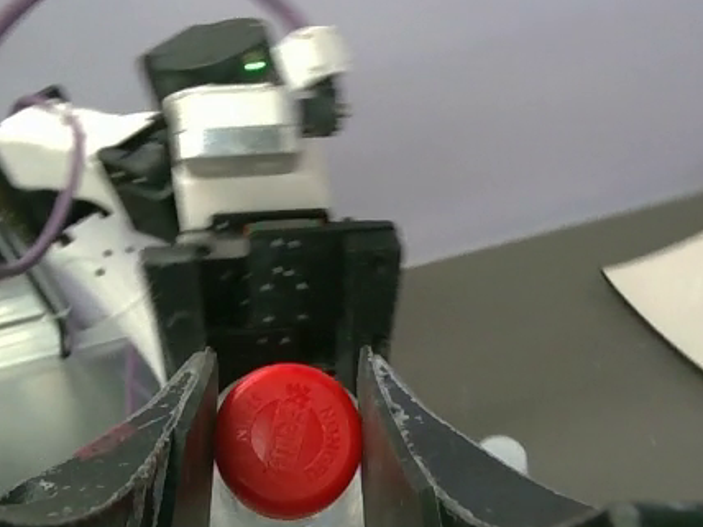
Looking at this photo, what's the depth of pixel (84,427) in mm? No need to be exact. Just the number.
797
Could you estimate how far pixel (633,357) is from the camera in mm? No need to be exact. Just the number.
742
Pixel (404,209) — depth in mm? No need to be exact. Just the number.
920
